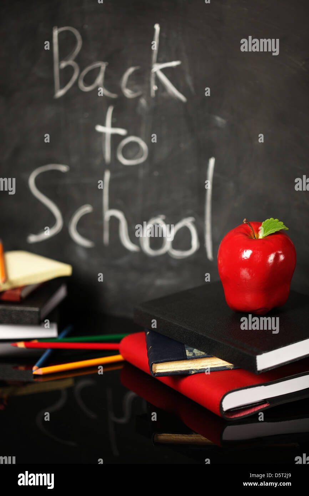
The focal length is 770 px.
Q1. Judging by the image, how wide do you think the blue pencil at (50, 350) is, in cm?
A1. 0.6 centimeters

Q2. Which is farther from the spot the photo was taken from, the black hardcover book at (179, 357) or the green pencil at (86, 338)?
[A] the green pencil
[B] the black hardcover book
A2. [A] the green pencil

Q3. Find the distance between the green pencil at (86, 338) and the blue pencil at (50, 350).
[A] 4.5 centimeters
[B] 2.6 centimeters
A3. [A] 4.5 centimeters

Q4. Is the red apple at (256, 266)'s width bigger than 5.4 centimeters?
[A] Yes
[B] No
A4. [A] Yes

Q5. Would the green pencil at (86, 338) make it through a 2 centimeters-wide passage?
[A] Yes
[B] No
A5. [A] Yes

